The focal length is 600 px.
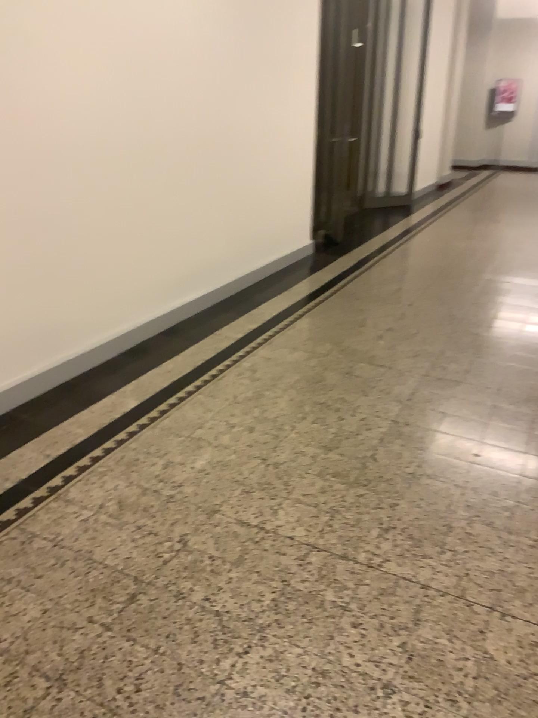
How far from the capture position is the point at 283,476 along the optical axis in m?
2.46

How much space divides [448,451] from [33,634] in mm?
1772

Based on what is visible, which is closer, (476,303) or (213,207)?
(213,207)

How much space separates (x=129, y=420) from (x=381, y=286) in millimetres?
2725

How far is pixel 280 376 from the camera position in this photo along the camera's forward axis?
3.35 meters

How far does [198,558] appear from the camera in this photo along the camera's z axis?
6.63ft

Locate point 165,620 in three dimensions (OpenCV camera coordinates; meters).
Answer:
(-0.30, 0.80, 1.78)

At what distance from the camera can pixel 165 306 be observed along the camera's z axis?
3926mm

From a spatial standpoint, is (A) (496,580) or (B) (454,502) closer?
(A) (496,580)

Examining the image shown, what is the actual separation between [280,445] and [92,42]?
7.12 feet

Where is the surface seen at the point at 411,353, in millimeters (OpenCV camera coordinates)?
(877, 14, 3645)

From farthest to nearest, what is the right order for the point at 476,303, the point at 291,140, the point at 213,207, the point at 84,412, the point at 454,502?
1. the point at 291,140
2. the point at 476,303
3. the point at 213,207
4. the point at 84,412
5. the point at 454,502

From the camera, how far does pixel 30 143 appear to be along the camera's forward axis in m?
2.76

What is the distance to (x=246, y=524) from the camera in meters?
2.18

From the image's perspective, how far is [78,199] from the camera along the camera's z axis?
3076 mm

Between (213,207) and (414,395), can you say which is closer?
(414,395)

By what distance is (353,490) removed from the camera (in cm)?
237

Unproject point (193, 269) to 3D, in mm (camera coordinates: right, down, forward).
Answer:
(-513, -563, 4125)

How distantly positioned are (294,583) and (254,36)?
12.2ft

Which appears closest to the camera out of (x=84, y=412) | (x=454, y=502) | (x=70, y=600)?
(x=70, y=600)

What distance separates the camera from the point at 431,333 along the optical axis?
3.95 m

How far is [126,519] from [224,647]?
69 centimetres

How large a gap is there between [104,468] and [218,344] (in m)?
1.41
